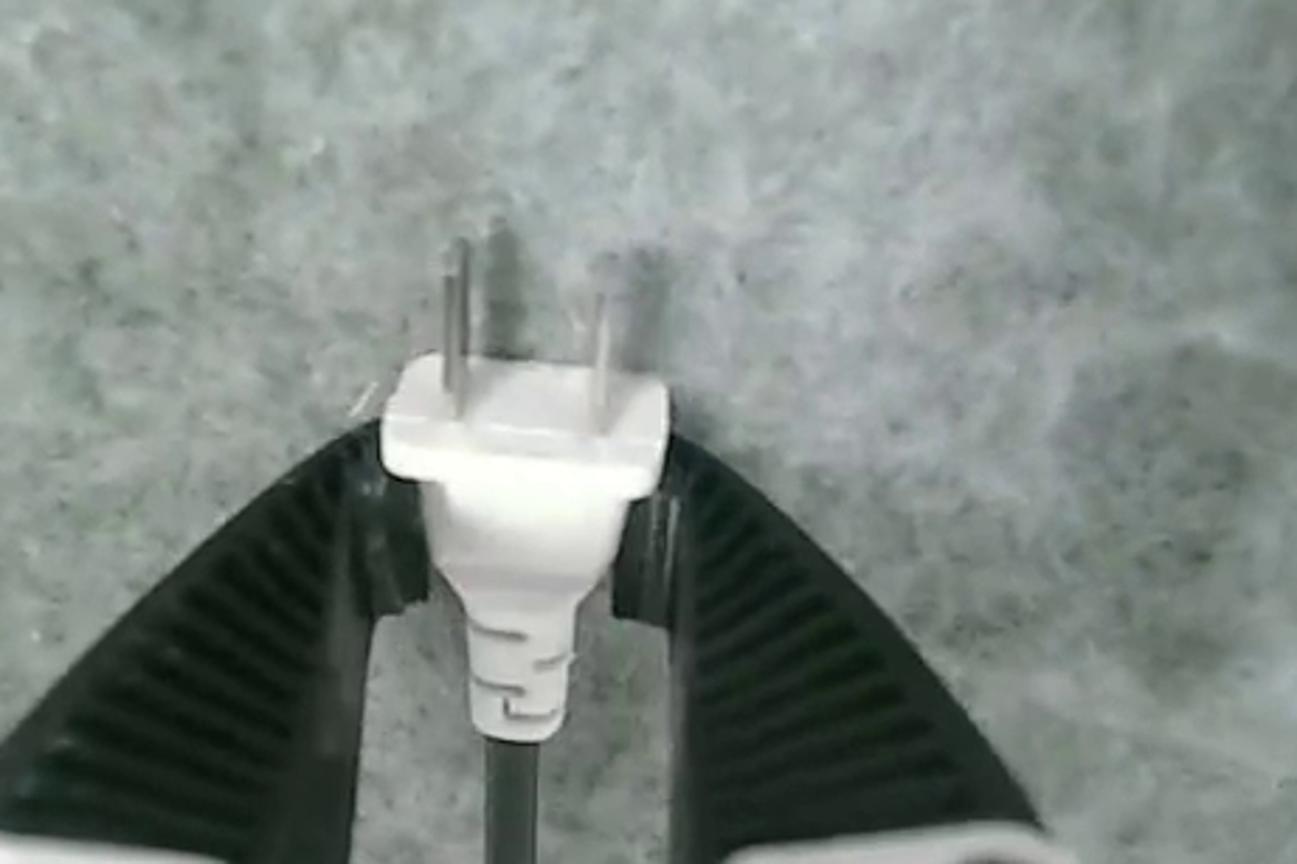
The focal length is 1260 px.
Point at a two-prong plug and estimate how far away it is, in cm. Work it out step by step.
Position in the image: (521, 429)
Edges: (388, 471), (610, 560)
Span in pixels = √((610 - 388)² + (560 - 471)²) = 239 px
Physical span ≈ 2.1 cm
Depth = focal length · physical span / span in pixels = 1260 · 2.1 / 239 = 11.1 cm
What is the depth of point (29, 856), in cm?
7.2
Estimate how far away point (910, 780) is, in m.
0.082
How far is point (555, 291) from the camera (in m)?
0.112
